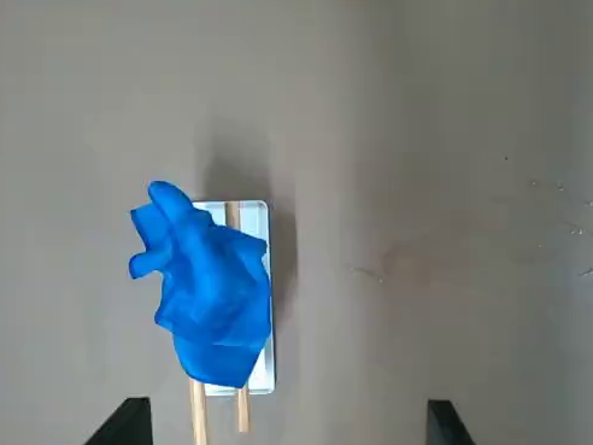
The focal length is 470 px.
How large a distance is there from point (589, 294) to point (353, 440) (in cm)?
35.0

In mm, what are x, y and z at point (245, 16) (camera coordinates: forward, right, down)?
(561, -59, -238)

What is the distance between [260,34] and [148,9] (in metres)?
0.132

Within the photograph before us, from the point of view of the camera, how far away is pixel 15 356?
1.902 feet

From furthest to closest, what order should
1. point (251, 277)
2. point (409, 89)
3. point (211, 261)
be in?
point (409, 89), point (251, 277), point (211, 261)

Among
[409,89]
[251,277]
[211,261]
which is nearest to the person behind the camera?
[211,261]

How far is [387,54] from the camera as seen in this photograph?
1.831ft

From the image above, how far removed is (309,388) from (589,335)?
1.186ft

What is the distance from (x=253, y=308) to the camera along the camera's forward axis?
436mm

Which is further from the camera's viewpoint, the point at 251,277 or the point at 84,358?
the point at 84,358

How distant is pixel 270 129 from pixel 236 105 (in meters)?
0.048

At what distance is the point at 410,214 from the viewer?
22.22 inches

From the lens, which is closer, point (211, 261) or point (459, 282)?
point (211, 261)

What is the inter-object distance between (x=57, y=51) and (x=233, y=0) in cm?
21.3

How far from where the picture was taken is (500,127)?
55.8 cm

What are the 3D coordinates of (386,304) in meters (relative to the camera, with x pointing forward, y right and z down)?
(0.569, 0.111, 0.102)

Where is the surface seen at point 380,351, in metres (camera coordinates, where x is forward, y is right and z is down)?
(0.571, 0.105, 0.161)

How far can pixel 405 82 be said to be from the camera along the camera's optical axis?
0.559 meters

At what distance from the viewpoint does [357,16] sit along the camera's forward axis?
1.829 ft

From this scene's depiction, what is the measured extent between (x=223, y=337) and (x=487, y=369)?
349 millimetres

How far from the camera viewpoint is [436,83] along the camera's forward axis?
558mm

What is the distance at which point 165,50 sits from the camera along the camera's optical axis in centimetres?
56.4
